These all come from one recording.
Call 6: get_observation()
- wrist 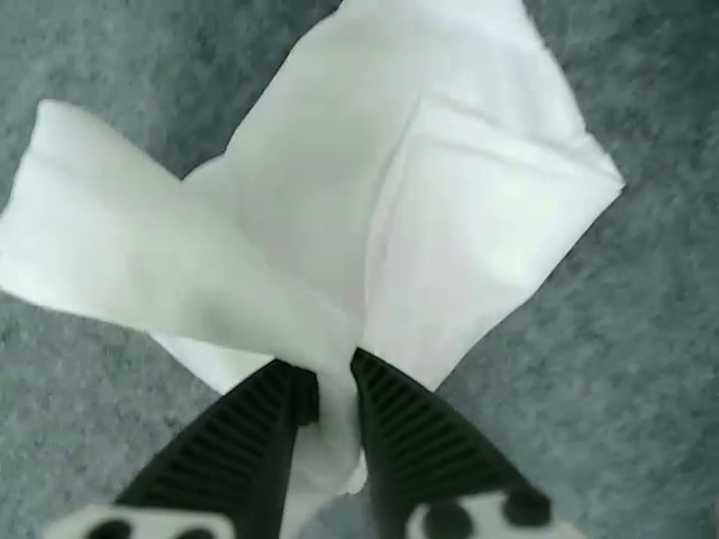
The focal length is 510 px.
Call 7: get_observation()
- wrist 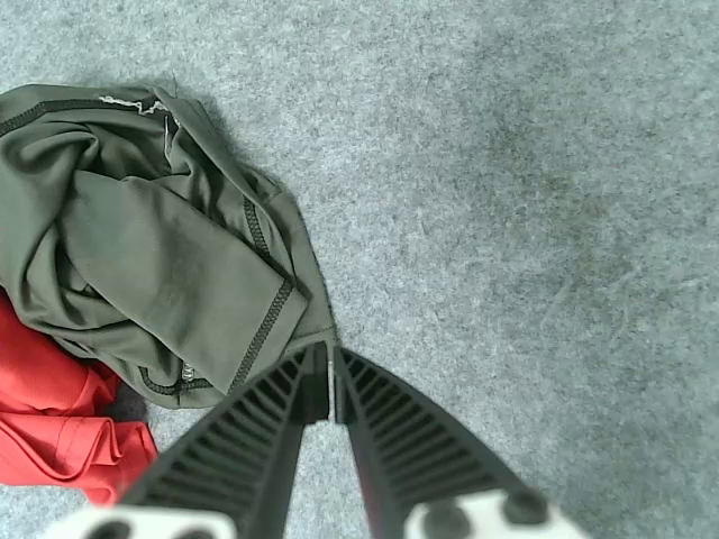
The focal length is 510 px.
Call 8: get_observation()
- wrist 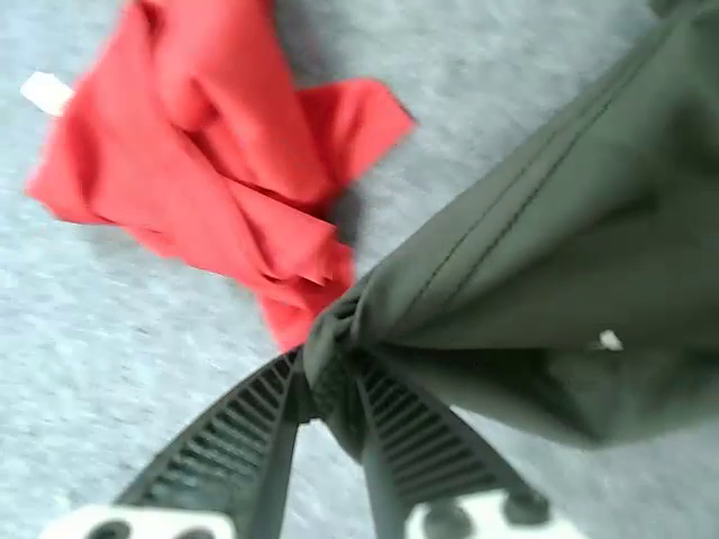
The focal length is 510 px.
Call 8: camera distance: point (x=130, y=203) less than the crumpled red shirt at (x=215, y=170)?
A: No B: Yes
A
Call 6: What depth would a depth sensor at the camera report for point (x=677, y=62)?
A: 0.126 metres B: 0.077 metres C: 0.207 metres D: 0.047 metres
C
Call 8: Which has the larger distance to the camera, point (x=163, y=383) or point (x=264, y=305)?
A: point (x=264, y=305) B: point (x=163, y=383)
B
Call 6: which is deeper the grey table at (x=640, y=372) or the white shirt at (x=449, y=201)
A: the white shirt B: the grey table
B
